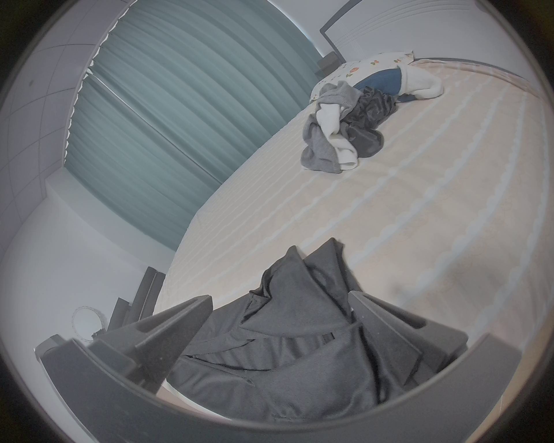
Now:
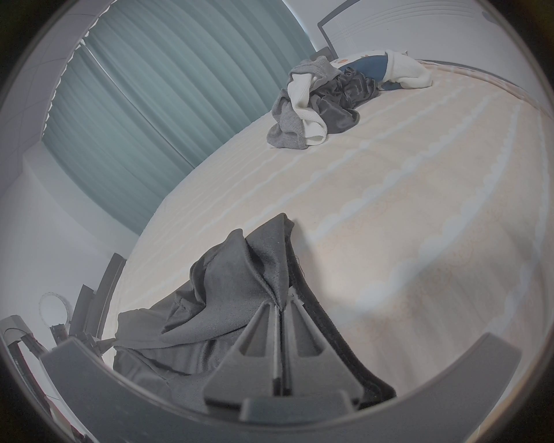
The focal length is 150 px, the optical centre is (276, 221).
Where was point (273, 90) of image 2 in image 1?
[286, 100]
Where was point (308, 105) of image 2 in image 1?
[338, 133]
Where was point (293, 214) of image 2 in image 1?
[342, 237]
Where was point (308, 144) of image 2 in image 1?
[342, 169]
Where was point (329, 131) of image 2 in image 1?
[359, 156]
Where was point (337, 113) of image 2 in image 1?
[365, 140]
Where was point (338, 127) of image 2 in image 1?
[367, 152]
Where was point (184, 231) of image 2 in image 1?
[233, 249]
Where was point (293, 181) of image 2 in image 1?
[336, 207]
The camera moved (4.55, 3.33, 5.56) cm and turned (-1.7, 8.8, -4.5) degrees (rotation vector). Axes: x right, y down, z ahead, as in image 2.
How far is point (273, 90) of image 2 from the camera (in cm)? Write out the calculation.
In image 1: (286, 100)
Lens distortion: too large to triangulate
Depth by eye ~ 114.4 cm
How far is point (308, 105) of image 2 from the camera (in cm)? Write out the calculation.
In image 1: (338, 133)
Lens distortion: too large to triangulate
Depth by eye ~ 24.5 cm
